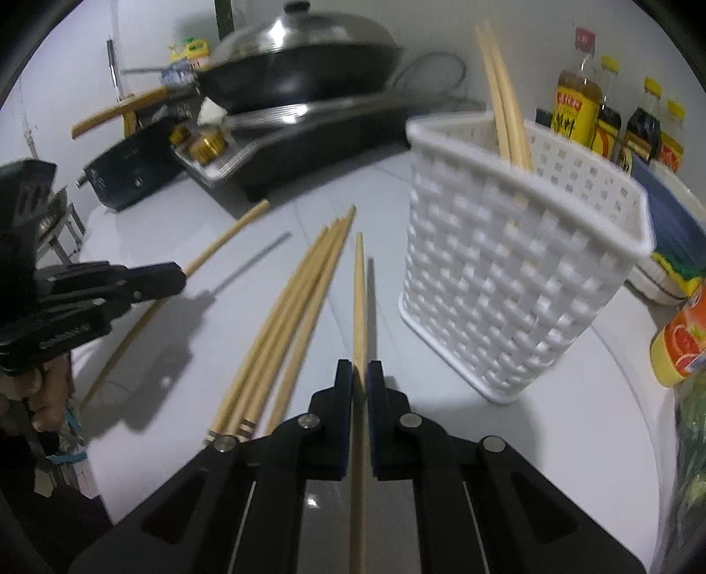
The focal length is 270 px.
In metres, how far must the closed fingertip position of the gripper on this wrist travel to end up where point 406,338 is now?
0.046

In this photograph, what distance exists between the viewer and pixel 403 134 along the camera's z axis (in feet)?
1.243

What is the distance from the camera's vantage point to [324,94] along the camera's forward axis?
0.261 m

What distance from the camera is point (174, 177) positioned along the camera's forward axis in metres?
0.407

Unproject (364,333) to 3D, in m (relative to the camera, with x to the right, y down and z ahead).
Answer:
(0.004, 0.020, 0.143)

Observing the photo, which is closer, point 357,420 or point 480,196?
point 480,196

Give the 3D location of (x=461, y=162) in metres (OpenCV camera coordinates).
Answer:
(0.034, -0.043, 0.076)

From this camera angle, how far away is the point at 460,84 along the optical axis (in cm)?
37.6

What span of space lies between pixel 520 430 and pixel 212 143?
1.099 ft

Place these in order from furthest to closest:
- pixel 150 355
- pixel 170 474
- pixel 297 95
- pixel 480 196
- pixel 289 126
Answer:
pixel 297 95 > pixel 289 126 > pixel 150 355 > pixel 170 474 > pixel 480 196

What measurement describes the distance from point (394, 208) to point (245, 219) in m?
0.142

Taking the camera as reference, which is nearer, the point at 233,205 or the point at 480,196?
the point at 480,196

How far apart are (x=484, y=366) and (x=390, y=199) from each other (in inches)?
7.87

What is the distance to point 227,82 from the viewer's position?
0.221 metres

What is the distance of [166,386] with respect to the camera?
0.146 meters

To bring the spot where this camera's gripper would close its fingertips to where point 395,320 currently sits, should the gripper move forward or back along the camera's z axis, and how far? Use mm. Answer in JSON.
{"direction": "forward", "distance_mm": 43}

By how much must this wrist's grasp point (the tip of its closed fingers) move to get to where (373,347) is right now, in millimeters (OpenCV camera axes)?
(9, -6, 32)

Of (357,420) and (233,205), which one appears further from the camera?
(233,205)

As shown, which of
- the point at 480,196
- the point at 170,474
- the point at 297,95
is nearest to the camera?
the point at 480,196

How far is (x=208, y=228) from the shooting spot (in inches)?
10.34

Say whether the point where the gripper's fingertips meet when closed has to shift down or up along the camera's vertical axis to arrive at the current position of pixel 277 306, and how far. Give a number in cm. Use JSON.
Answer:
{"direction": "up", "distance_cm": 2.9}

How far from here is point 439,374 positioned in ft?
0.481

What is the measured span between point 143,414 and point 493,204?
0.755 feet

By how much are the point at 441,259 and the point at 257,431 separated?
129 mm

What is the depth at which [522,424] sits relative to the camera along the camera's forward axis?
0.395 feet

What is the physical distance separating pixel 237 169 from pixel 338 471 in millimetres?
247

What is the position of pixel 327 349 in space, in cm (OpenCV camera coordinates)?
(-1.8, 3.2, 16.2)
